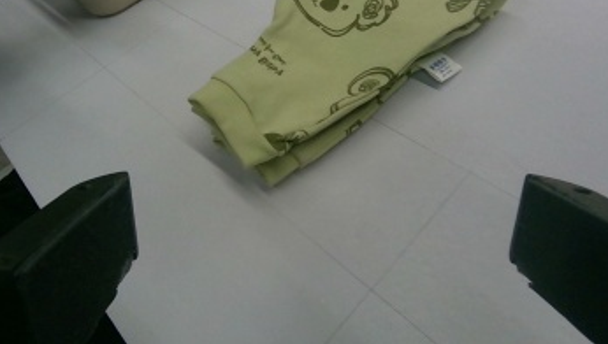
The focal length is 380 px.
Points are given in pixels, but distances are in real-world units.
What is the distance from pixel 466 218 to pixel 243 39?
23.3cm

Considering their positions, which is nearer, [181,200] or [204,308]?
[204,308]

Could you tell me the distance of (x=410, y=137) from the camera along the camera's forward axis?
9.82 inches

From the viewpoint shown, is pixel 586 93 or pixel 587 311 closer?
pixel 587 311

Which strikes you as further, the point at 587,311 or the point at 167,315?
the point at 167,315

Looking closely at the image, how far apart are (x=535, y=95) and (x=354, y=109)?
119 millimetres

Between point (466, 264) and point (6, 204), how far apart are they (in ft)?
1.168

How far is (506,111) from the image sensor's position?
25.0cm

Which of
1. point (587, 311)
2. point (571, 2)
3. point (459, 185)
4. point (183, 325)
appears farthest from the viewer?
point (571, 2)

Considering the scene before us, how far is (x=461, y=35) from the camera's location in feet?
0.875

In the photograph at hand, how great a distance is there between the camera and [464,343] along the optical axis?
18.3 centimetres

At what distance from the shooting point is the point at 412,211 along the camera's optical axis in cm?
22.2

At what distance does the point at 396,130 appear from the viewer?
25.4 cm

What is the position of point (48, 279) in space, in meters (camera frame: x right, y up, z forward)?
(-0.041, -0.017, 0.059)

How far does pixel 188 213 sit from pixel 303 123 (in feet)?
0.303

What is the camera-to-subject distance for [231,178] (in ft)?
0.828

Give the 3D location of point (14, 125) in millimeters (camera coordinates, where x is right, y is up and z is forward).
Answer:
(-248, 40, 314)

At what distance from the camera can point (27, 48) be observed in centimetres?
37.7

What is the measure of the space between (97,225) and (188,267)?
15.7 cm

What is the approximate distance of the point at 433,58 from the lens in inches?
10.67

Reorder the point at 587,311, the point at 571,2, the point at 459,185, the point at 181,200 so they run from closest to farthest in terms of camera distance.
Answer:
the point at 587,311
the point at 459,185
the point at 181,200
the point at 571,2

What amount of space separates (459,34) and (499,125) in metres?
0.071

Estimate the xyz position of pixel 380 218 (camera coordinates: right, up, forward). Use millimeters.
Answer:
(44, -27, 222)
